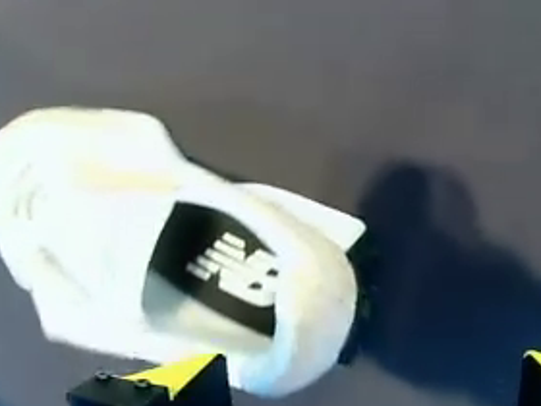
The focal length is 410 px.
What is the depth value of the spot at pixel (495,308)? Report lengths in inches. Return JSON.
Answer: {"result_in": 8.6}
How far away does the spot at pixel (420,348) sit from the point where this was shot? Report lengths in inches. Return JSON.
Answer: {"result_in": 9.1}
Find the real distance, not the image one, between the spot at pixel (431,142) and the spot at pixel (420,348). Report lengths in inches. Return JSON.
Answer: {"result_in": 5.1}
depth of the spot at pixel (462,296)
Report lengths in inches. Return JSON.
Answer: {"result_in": 8.8}
